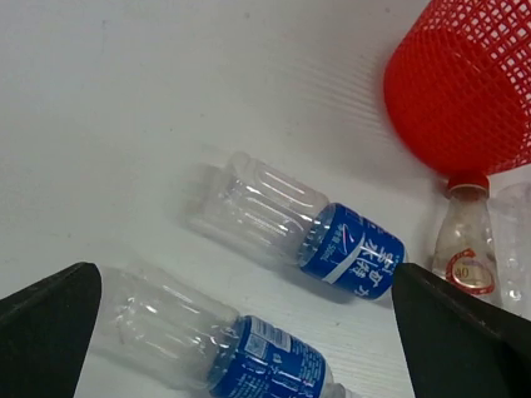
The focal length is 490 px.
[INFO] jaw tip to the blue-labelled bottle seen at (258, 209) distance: 27.8 cm
